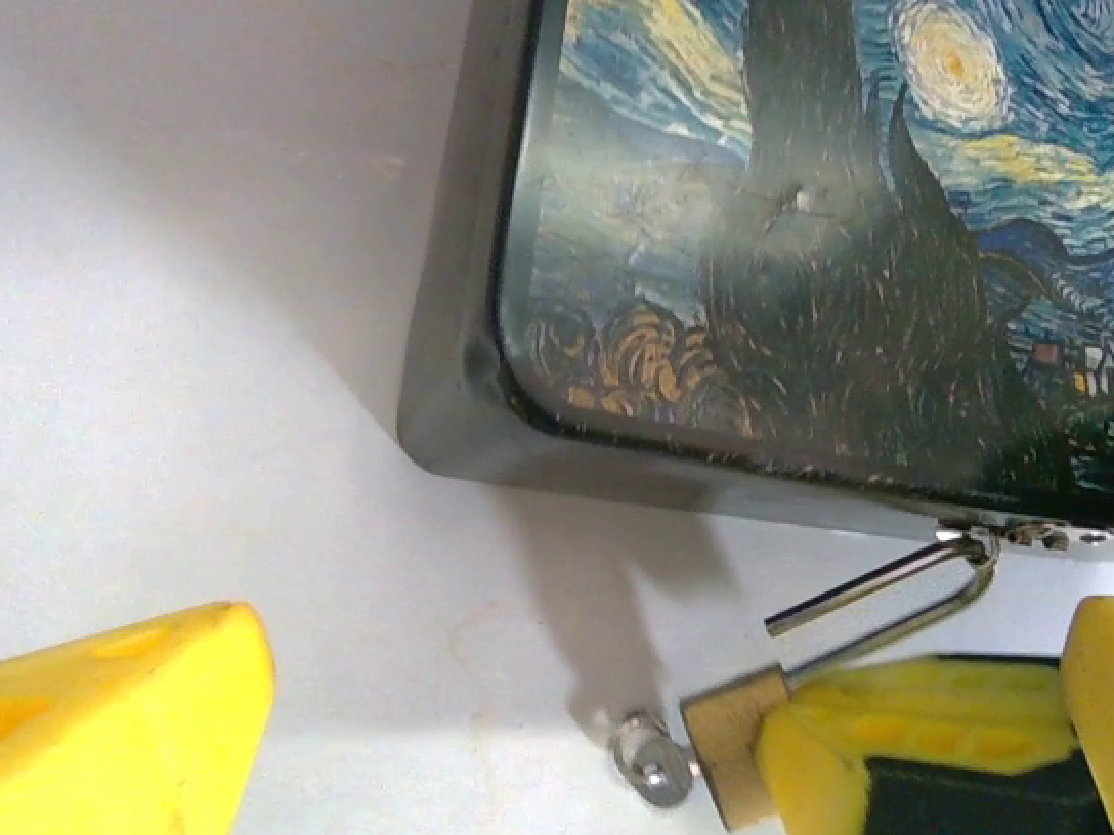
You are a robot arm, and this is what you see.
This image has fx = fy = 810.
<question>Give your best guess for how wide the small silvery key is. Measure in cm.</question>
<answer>1.4</answer>
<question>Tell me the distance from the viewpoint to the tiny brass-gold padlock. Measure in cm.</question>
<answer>17.1</answer>
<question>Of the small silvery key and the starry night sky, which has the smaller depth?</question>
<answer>starry night sky</answer>
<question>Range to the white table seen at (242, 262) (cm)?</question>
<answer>18.0</answer>
